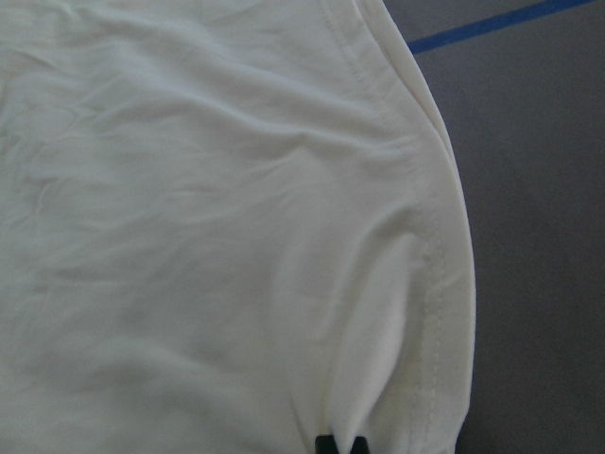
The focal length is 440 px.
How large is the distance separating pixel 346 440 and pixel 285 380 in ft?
0.116

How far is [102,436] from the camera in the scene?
18.9 cm

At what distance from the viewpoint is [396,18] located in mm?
268

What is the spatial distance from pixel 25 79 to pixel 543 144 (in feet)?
1.046

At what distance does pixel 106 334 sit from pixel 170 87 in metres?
0.150

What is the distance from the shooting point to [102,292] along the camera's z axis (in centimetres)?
21.8

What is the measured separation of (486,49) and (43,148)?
26.7 cm

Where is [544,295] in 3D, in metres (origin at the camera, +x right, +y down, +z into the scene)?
(0.104, 0.030, 0.188)

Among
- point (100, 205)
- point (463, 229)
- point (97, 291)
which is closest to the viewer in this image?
point (463, 229)

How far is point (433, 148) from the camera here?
0.700ft

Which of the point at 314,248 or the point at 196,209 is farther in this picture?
the point at 196,209

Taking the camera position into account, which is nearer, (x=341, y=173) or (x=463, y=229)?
(x=463, y=229)

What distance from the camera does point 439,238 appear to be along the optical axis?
198 millimetres

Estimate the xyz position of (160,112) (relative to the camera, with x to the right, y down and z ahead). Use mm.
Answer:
(-85, -68, 260)

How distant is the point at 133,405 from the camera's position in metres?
0.193

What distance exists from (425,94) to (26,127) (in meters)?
0.243

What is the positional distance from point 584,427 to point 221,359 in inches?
5.81

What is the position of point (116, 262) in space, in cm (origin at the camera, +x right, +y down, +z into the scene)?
(-9.6, 1.9, 22.4)

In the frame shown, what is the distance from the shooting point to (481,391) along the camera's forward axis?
17.7cm

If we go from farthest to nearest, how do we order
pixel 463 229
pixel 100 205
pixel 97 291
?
1. pixel 100 205
2. pixel 97 291
3. pixel 463 229

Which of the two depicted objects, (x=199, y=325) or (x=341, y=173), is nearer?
(x=199, y=325)

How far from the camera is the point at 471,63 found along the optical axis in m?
0.244

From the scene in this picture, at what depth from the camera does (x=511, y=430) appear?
170 millimetres
